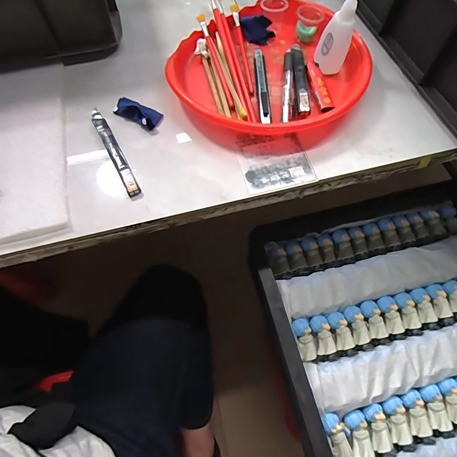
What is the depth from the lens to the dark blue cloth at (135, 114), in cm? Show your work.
Opposite edges: (117, 103), (159, 124)
True size parallel to the image plane: about 5.9 cm
Apparent size = sqrt((159 - 117)^2 + (124 - 103)^2) = 47 px
Focal length: about 310 px
Depth = focal length * true size / apparent size = 310 * 5.9 / 47 = 38.9 cm
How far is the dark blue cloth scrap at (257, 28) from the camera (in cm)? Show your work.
Opposite edges: (242, 32), (274, 32)
True size parallel to the image plane: about 4.6 cm
Apparent size = 274 - 242 = 32 px
Depth = focal length * true size / apparent size = 310 * 4.6 / 32 = 44.6 cm
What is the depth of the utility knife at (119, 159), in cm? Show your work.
Opposite edges: (93, 109), (136, 196)
True size parallel to the image plane: about 11.5 cm
Apparent size = sqrt((136 - 93)^2 + (196 - 109)^2) = 97 px
Depth = focal length * true size / apparent size = 310 * 11.5 / 97 = 36.8 cm
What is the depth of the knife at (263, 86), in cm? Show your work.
Opposite edges: (257, 49), (266, 124)
True size parallel to the image plane: about 9.9 cm
Apparent size = sqrt((266 - 257)^2 + (124 - 49)^2) = 76 px
Depth = focal length * true size / apparent size = 310 * 9.9 / 76 = 40.4 cm
